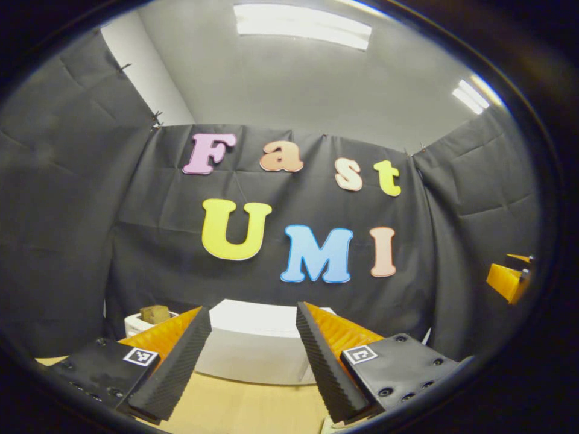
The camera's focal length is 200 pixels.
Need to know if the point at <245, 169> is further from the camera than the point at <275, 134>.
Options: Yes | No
No

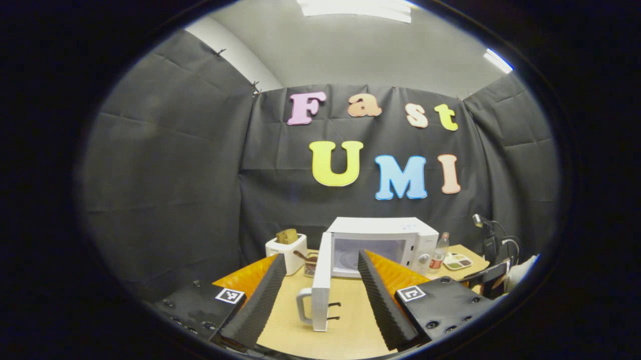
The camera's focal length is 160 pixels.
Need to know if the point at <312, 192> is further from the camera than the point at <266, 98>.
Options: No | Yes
No

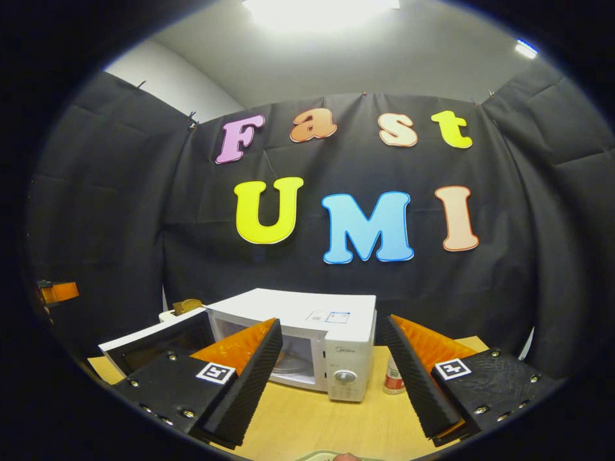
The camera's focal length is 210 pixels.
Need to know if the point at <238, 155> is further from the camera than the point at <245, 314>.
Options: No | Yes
Yes

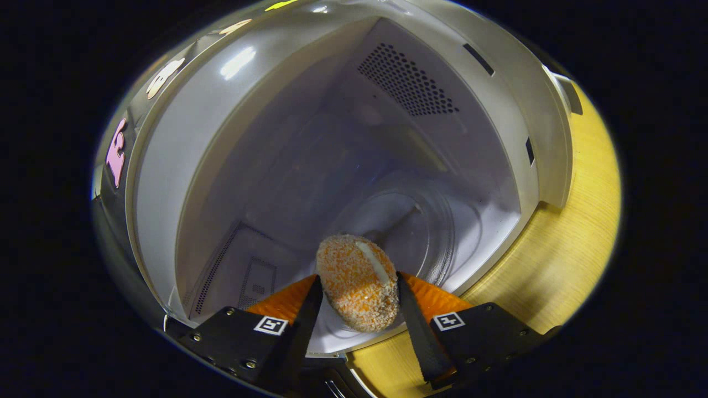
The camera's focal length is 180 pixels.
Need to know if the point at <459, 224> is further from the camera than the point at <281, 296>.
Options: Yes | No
Yes

